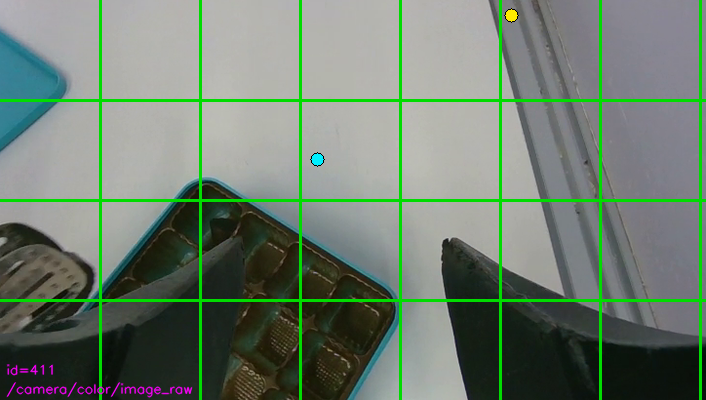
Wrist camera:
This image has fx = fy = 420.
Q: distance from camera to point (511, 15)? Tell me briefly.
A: 47 centimeters from the camera.
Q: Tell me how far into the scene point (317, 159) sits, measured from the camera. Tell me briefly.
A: I'd estimate 38 centimeters.
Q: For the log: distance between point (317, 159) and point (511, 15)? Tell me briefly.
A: Somewhere around 28 centimeters.
